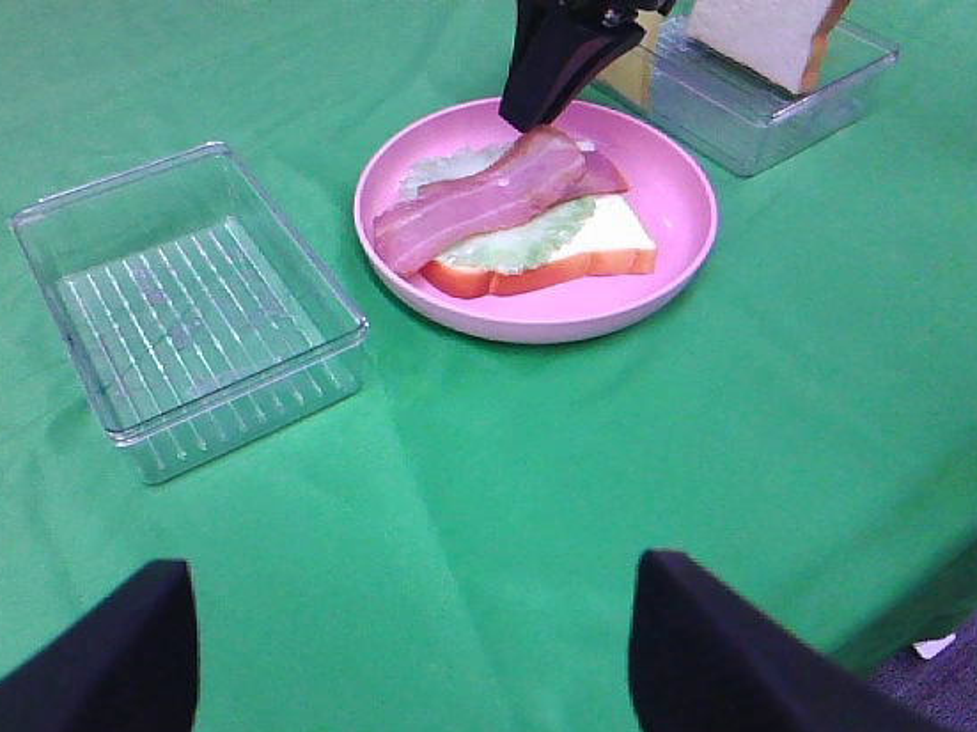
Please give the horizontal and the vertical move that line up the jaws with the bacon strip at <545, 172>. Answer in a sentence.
The alignment correction needed for the bacon strip at <545, 172> in the gripper frame is 3.4 in right and 0.2 in up.
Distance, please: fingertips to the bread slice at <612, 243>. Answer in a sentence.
Measured from the fingertips, the bread slice at <612, 243> is 16.2 in away.
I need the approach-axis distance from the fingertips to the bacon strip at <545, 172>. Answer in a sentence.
Only counting the approach direction, the bacon strip at <545, 172> is forward of the fingertip plane by 17.1 in.
